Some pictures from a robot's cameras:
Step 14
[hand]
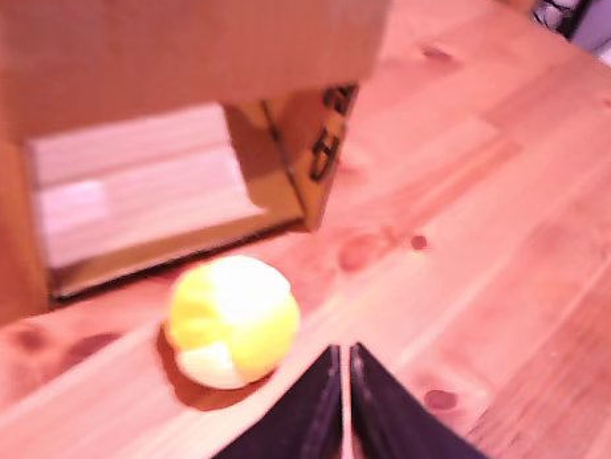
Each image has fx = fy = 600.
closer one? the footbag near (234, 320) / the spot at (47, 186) Looks like the footbag near (234, 320).
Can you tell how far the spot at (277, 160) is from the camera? Depth: 13.4 inches.
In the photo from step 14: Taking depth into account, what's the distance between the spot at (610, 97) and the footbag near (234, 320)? My estimate is 17.4 inches.
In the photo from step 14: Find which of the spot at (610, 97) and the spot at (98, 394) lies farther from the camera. The spot at (610, 97) lies farther out.
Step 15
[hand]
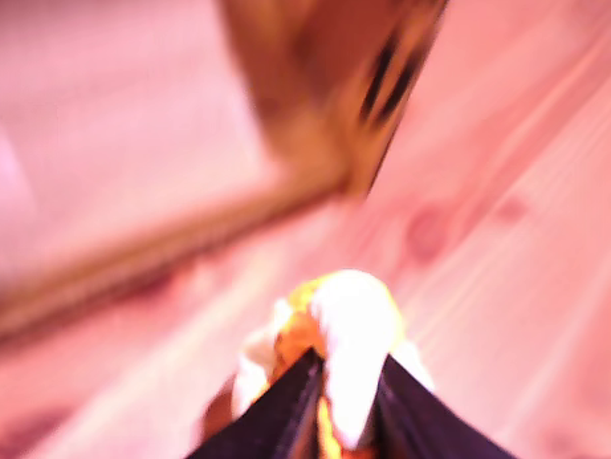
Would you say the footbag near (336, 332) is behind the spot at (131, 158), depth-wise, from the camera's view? Nope
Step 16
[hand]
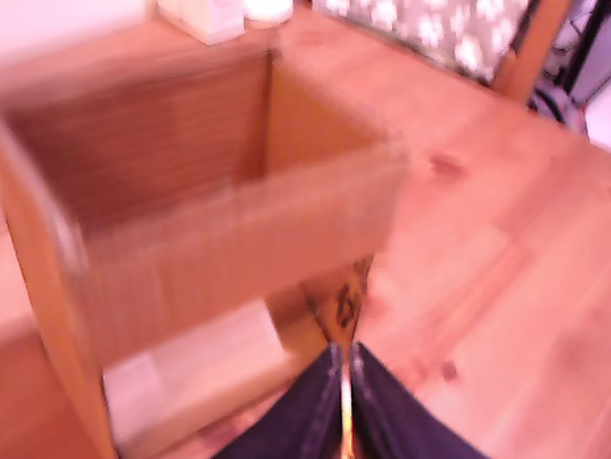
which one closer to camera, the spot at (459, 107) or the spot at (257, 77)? That's the spot at (257, 77).
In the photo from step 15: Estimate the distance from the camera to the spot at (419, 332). Looks like 8.0 inches.
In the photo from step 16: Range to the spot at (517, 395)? The depth is 14.8 inches.
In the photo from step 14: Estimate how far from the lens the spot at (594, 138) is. That's 18.8 inches.
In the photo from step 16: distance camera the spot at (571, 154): Approximately 22.9 inches.
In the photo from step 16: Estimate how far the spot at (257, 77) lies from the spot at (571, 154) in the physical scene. That's roughly 15.4 inches.
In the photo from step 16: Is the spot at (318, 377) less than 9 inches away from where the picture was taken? Yep
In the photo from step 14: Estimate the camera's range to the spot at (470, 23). Close to 22.6 inches.
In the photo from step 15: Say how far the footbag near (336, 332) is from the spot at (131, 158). About 4.1 inches.
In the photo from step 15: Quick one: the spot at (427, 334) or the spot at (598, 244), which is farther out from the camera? It would be the spot at (598, 244).
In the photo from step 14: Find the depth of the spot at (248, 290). Somewhere near 9.9 inches.
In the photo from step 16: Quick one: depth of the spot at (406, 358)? It's about 15.3 inches away.
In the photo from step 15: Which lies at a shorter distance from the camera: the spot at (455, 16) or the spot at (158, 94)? It looks like the spot at (158, 94) is nearer.
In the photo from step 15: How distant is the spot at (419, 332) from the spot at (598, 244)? About 3.7 inches apart.
